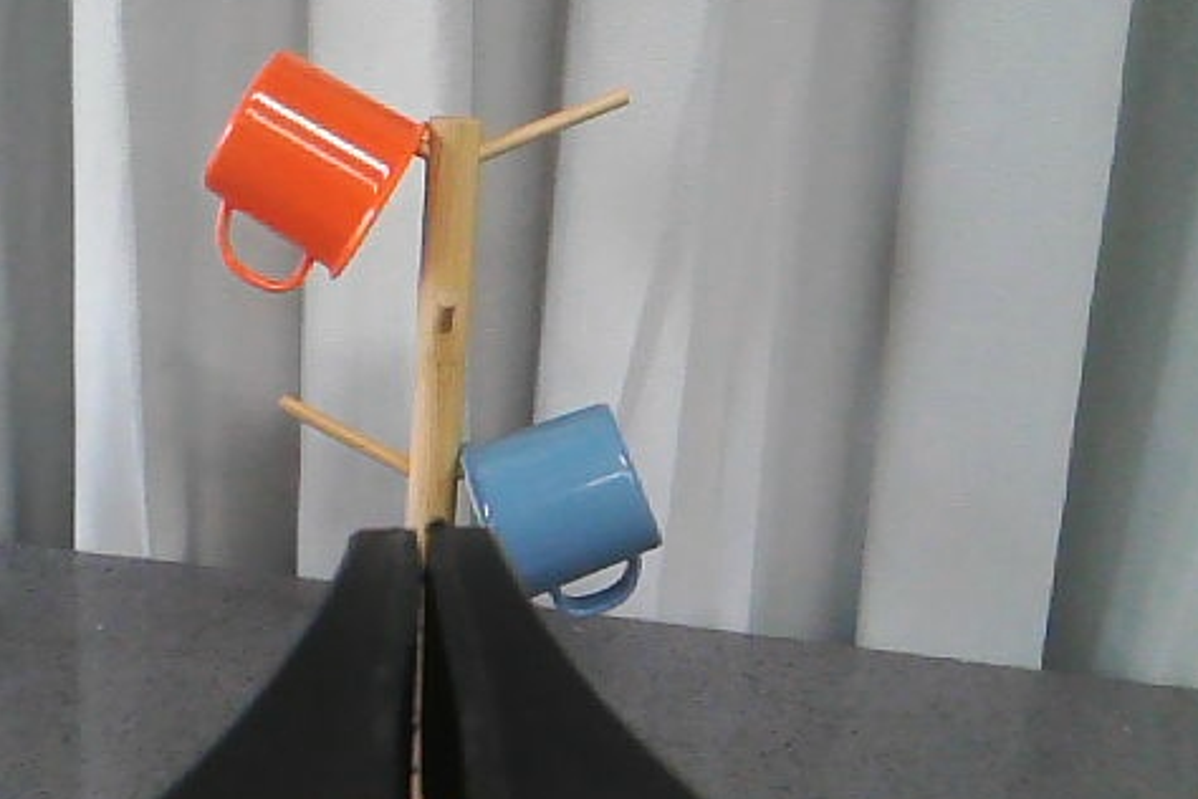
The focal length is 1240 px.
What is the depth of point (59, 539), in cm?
78.3
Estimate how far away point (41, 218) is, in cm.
74.2
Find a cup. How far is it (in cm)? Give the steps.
Pixel: (309, 158)
Edge pixels: (223, 135), (370, 223)
Span in pixels = sqrt((370 - 223)^2 + (223 - 135)^2) = 171 px
Physical span ≈ 6.8 cm
Distance from the camera = focal length * physical span / span in pixels = 1240 * 6.8 / 171 = 49.3 cm
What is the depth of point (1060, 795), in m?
0.569
